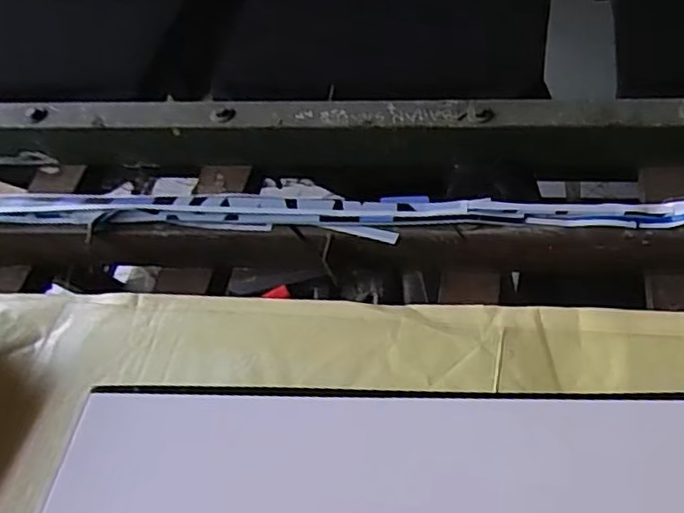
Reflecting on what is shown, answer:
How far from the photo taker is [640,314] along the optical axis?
51.2 centimetres

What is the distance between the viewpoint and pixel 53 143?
0.814 metres

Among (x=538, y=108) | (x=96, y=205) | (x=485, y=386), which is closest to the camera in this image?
(x=485, y=386)

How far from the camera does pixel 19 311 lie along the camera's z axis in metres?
0.704

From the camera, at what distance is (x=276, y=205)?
62.8cm

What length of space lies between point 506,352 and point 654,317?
13.4 centimetres

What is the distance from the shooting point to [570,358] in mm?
503

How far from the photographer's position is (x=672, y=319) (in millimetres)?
498

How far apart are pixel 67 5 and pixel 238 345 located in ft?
2.280

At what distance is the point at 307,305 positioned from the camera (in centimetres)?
60.0

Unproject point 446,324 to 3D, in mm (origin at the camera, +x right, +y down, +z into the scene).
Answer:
(97, 61, 556)

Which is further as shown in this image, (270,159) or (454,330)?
(270,159)

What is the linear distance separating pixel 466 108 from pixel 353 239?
183 mm

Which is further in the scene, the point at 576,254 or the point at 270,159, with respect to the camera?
the point at 270,159

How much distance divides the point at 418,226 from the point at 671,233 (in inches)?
8.82

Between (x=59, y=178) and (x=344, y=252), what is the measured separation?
41.1cm

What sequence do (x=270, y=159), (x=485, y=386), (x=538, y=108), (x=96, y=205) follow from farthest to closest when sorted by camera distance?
(x=270, y=159) > (x=96, y=205) > (x=538, y=108) > (x=485, y=386)

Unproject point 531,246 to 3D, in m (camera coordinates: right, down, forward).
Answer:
(0.171, -0.009, 0.547)

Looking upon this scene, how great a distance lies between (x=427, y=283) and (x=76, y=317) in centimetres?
32.9

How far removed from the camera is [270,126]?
715mm

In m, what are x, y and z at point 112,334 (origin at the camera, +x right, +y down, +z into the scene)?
(-0.195, 0.074, 0.652)

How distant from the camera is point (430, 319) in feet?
1.850
